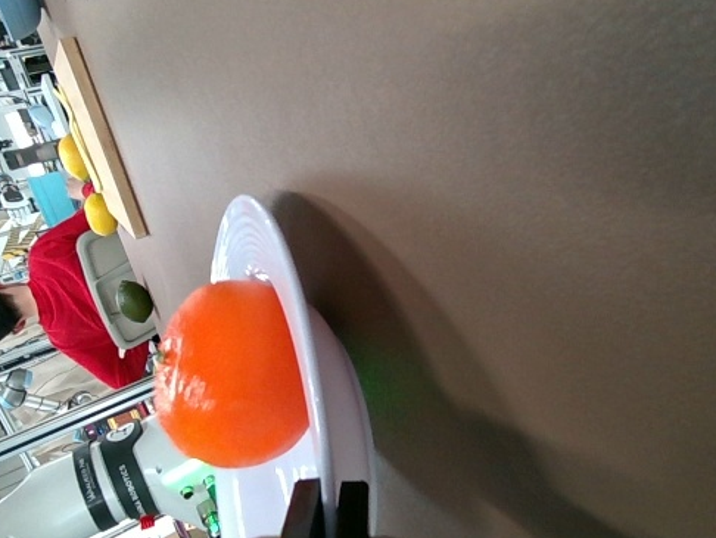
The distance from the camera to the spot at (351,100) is 16 centimetres.
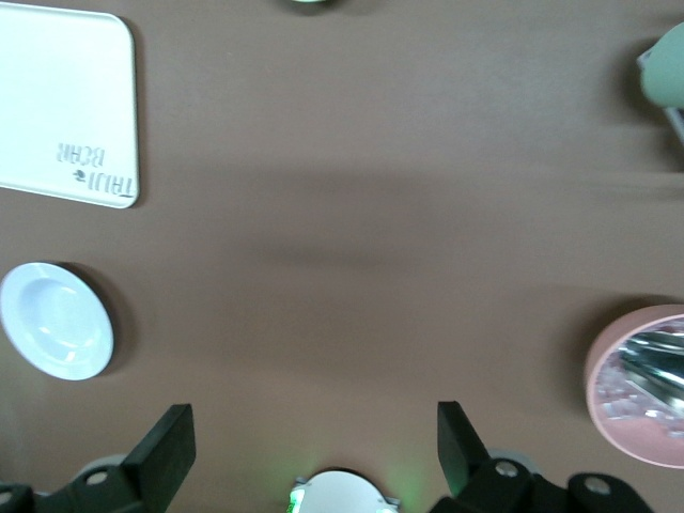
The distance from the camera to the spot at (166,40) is 55 centimetres.
